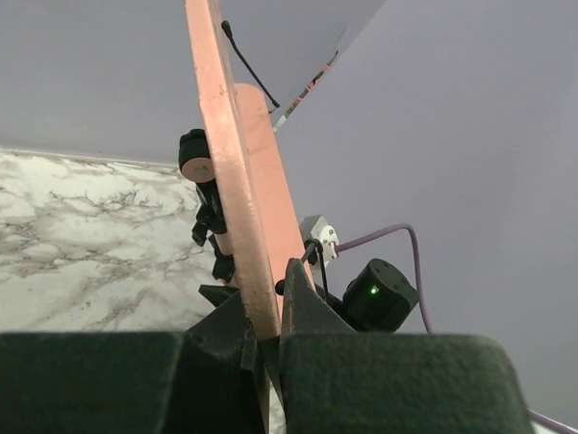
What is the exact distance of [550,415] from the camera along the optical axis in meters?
0.59

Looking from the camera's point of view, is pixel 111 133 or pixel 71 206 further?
pixel 111 133

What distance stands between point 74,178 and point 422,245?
652mm

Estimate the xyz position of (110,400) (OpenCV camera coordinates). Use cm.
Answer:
(-1.4, 1.5, 3.0)

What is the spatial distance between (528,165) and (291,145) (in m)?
0.52

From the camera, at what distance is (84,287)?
1.842 ft

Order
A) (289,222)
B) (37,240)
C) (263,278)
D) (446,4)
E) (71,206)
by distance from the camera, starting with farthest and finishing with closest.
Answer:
(446,4) > (71,206) > (37,240) > (289,222) > (263,278)

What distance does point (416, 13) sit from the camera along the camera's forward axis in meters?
0.73

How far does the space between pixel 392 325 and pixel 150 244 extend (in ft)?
1.52

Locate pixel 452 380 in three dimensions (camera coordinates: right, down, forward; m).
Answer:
(0.013, 0.013, 0.030)

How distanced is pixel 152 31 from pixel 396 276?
52.2cm

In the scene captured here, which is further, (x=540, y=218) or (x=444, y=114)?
(x=444, y=114)

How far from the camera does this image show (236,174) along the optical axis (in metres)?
0.09

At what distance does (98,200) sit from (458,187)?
0.65 m

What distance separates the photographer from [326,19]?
2.479 ft

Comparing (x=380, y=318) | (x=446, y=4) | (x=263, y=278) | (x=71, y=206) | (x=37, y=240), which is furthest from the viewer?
(x=446, y=4)

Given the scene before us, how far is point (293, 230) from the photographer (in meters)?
0.35

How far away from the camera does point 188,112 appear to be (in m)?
0.77

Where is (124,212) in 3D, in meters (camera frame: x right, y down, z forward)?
(-0.300, -0.009, 0.693)

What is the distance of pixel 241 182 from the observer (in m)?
0.09

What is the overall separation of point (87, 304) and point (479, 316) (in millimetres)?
643

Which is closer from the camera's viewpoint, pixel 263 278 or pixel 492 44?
pixel 263 278

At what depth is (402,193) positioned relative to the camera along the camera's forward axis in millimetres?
751
